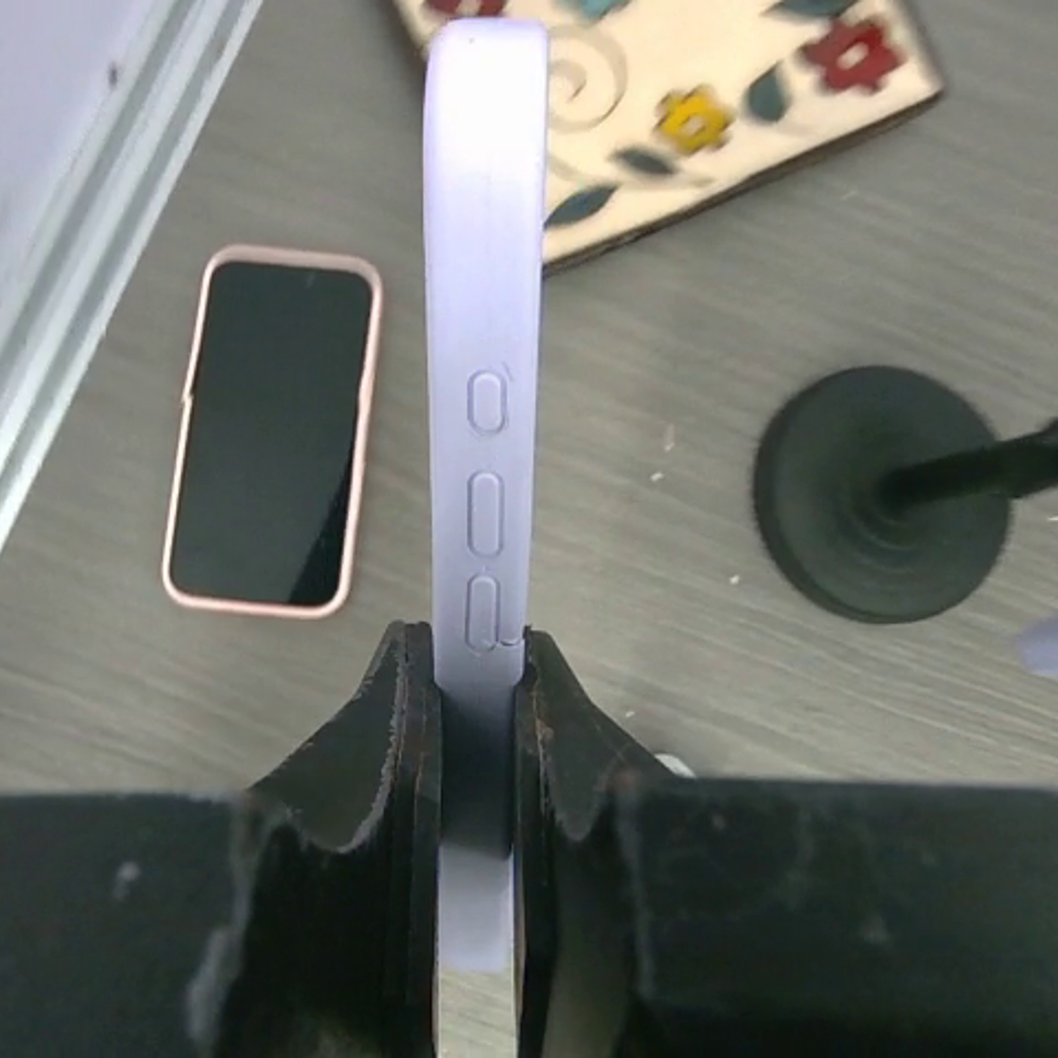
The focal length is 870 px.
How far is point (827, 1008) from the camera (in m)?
0.03
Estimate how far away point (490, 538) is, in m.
0.10
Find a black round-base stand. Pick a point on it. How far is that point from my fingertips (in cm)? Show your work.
Where the fingertips would meet: at (476, 640), depth ≈ 14.9 cm
Black round-base stand: at (878, 560), depth ≈ 35.8 cm
Ahead = object depth − fingertip depth = 35.8 − 14.9 = 20.9 cm
Right of the fingertips ≈ 16.2 cm
Down from the fingertips ≈ -0.7 cm
Straight-line distance = √(ahead² + right² + down²) = √(20.9² + 16.2² + (-0.7)²) = 26.5 cm
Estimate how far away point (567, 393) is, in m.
0.38
